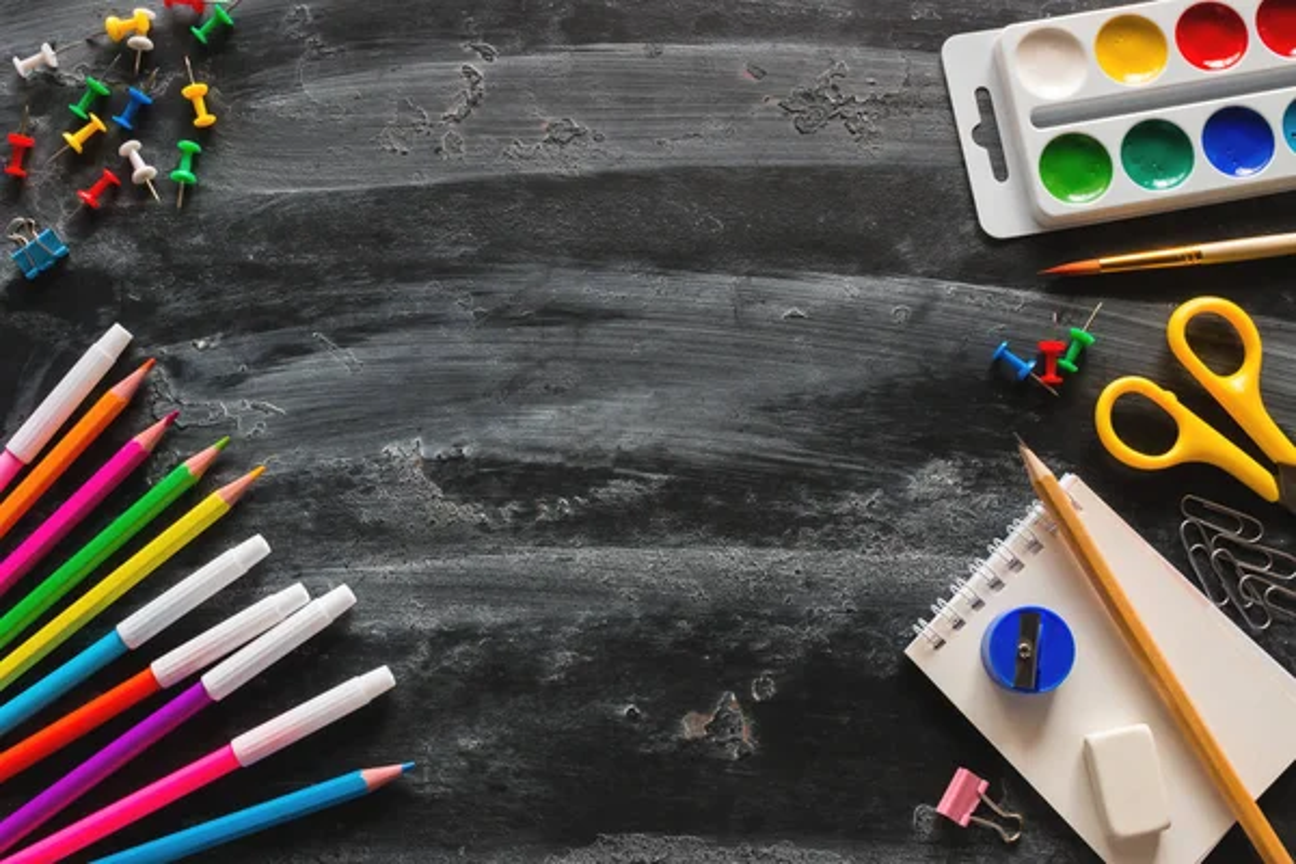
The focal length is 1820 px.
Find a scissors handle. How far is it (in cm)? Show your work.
Location: (1184, 439)
Endpoints: (1098, 400), (1277, 484)
Apparent span = √((1277 − 1098)² + (484 − 400)²) = 198 px
True span ≈ 6.0 cm
Depth = focal length × true span ÷ apparent span = 1820 × 6.0 ÷ 198 = 55.2 cm
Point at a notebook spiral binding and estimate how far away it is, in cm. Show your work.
Location: (986, 575)
Endpoints: (925, 638), (1046, 515)
Apparent span = √((1046 − 925)² + (638 − 515)²) = 173 px
True span ≈ 5.2 cm
Depth = focal length × true span ÷ apparent span = 1820 × 5.2 ÷ 173 = 54.7 cm
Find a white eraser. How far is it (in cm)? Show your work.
Location: (1128, 780)
Endpoints: (1113, 731), (1143, 834)
Apparent span = √((1143 − 1113)² + (834 − 731)²) = 107 px
True span ≈ 3.2 cm
Depth = focal length × true span ÷ apparent span = 1820 × 3.2 ÷ 107 = 54.4 cm
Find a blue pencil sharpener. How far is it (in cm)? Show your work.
Location: (1029, 651)
Endpoints: (981, 649), (1074, 651)
Apparent span = √((1074 − 981)² + (651 − 649)²) = 93 px
True span ≈ 2.7 cm
Depth = focal length × true span ÷ apparent span = 1820 × 2.7 ÷ 93 = 52.8 cm
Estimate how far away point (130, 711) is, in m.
0.545
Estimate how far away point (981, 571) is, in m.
0.551
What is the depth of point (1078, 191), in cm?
56.1
